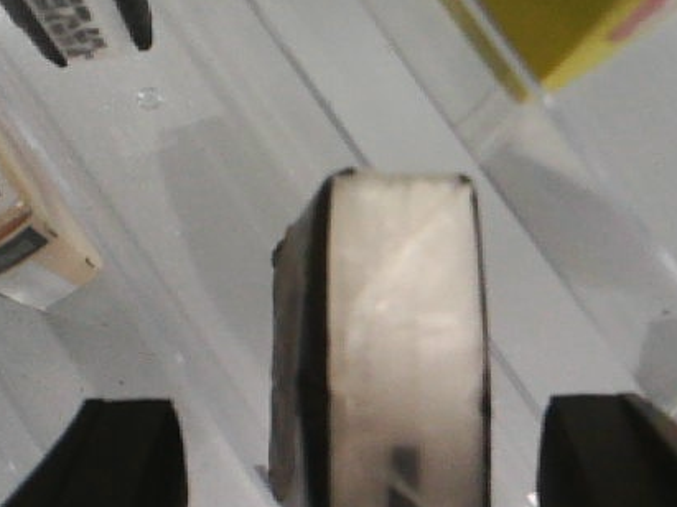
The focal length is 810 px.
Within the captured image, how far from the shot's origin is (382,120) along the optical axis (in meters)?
0.272

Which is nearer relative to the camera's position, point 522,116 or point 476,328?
point 476,328

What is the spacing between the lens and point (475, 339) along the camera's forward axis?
11.1 cm

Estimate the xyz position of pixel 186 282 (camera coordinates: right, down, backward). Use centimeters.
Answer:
(-4.8, 0.9, -25.5)

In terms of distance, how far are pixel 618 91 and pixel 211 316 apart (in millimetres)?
162

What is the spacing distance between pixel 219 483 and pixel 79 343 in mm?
60

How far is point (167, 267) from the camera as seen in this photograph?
25.5 cm

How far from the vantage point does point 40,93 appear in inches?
10.06

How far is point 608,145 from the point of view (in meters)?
0.282

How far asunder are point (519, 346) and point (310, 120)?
102 millimetres

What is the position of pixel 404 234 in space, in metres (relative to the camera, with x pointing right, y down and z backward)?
(0.009, -0.003, -0.112)

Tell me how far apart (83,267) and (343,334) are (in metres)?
0.138

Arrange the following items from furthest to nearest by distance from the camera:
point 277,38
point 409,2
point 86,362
point 277,38 → point 86,362 → point 409,2

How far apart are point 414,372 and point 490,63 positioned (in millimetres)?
52

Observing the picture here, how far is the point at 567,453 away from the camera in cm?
10.3

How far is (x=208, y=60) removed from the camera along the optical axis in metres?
0.267

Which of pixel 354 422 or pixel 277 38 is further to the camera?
pixel 277 38

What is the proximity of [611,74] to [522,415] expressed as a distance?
12.4 cm

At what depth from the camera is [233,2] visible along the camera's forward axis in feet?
0.890

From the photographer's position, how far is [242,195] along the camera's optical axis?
262 millimetres

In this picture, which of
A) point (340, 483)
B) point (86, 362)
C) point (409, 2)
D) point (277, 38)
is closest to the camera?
point (340, 483)

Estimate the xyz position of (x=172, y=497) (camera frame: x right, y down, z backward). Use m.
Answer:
(-0.022, 0.033, -0.110)
